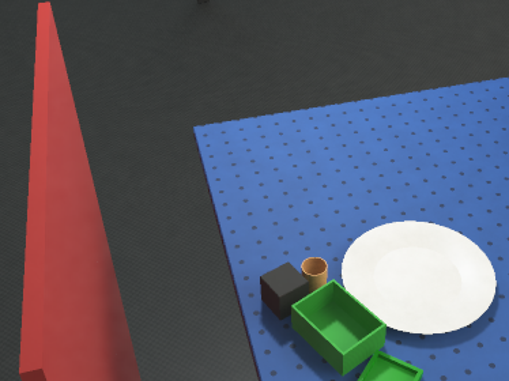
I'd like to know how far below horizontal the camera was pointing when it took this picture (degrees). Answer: 40°
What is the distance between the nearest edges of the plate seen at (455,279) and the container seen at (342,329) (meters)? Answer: 0.01 m
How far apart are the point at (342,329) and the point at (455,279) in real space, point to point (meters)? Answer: 0.21 m
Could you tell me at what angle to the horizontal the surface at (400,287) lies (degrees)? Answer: 0°
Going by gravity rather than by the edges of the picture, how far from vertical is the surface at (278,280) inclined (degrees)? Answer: 90°
